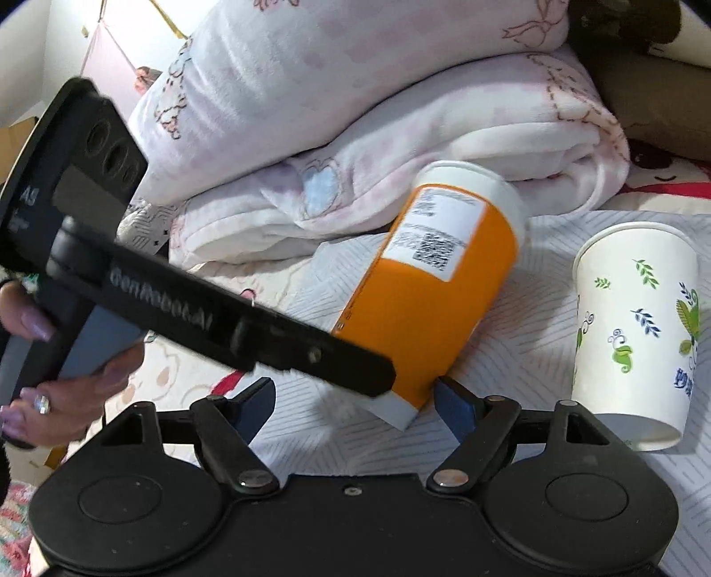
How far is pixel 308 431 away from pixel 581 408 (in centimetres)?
16.8

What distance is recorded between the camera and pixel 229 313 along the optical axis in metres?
0.080

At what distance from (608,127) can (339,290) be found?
0.261 meters

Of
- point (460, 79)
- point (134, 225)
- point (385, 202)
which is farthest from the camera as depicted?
point (134, 225)

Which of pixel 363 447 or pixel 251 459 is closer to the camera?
pixel 251 459

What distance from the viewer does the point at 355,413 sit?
196mm

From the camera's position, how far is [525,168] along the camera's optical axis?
0.642 ft

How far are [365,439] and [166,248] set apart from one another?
1073mm

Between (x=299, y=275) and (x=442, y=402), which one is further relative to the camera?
(x=299, y=275)

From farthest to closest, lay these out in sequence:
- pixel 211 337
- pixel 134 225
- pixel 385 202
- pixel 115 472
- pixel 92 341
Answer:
pixel 134 225 → pixel 385 202 → pixel 92 341 → pixel 211 337 → pixel 115 472

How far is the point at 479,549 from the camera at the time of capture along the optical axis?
37mm

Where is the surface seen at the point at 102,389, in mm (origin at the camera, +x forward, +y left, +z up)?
(109, 109, -35)

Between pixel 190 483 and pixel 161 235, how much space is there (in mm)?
1145

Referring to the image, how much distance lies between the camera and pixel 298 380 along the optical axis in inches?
9.56

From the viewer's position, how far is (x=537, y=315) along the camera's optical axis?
0.173m

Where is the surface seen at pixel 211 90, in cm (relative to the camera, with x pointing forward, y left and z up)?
(24.7, 13.8, 21.0)

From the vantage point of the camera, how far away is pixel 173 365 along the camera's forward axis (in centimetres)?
39.5

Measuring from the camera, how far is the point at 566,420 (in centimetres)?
7.0

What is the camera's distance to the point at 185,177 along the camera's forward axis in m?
0.358

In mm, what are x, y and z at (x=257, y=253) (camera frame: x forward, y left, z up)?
(426, 129, 73)

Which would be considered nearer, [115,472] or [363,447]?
[115,472]

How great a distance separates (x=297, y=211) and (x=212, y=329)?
0.920 feet

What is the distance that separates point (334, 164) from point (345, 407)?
0.712 feet
